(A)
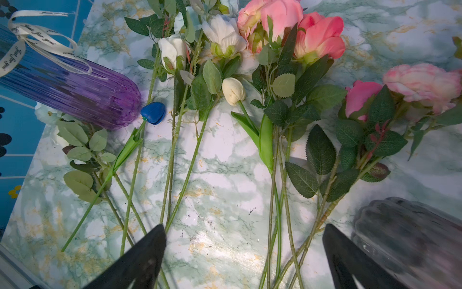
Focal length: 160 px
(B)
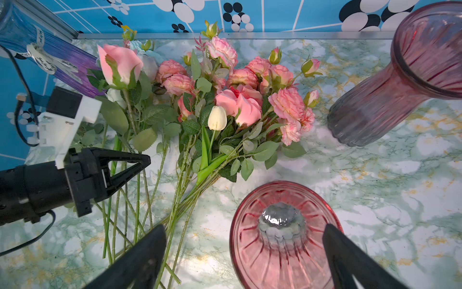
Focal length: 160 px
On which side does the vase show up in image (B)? right
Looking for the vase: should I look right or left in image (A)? left
